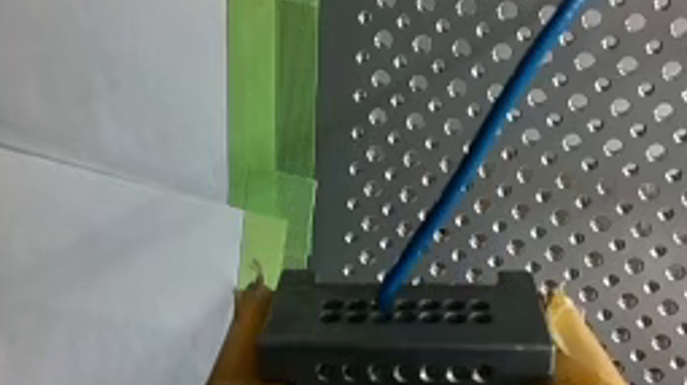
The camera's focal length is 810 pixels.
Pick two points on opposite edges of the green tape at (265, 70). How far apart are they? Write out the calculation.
True size ≈ 4.8 cm
Opposite edges: (231, 69), (317, 72)
Size in pixels = √((317 − 231)² + (72 − 69)²) = 86 px
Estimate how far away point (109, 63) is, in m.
0.451
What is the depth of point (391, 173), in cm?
43.2
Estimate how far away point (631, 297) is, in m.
0.424
